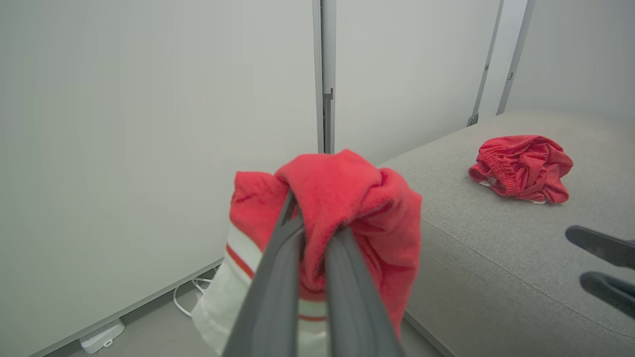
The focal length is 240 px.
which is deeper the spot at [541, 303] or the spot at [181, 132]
the spot at [181, 132]

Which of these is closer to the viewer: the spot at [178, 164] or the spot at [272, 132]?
the spot at [178, 164]

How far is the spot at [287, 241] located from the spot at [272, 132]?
about 62.4cm

